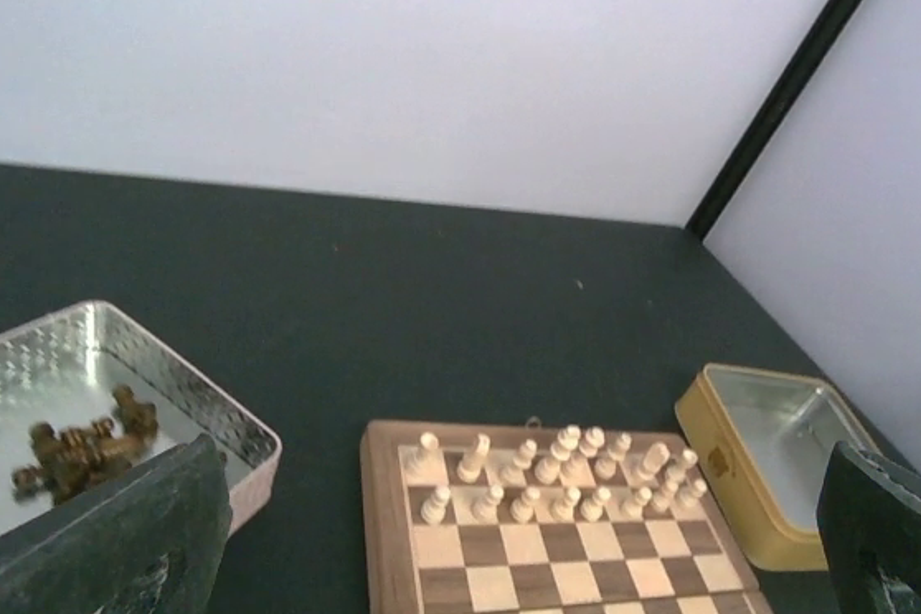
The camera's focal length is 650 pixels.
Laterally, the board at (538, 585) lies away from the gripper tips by 0.7 centimetres right.
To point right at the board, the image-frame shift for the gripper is down.
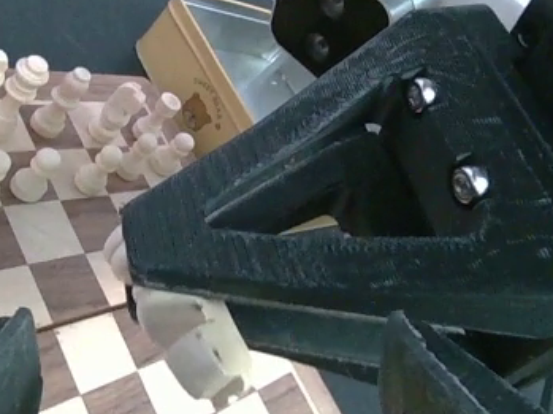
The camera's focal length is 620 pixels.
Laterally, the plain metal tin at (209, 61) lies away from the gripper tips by 0.5 centimetres left.
